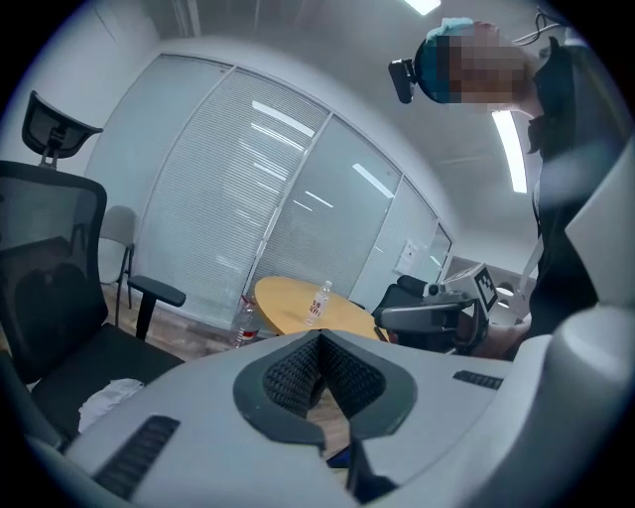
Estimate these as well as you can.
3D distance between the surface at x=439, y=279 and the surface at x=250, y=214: 320 cm
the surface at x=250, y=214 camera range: 117 cm
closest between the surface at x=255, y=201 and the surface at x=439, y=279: the surface at x=255, y=201
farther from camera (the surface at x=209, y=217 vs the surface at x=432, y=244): the surface at x=432, y=244
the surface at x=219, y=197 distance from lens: 105 cm
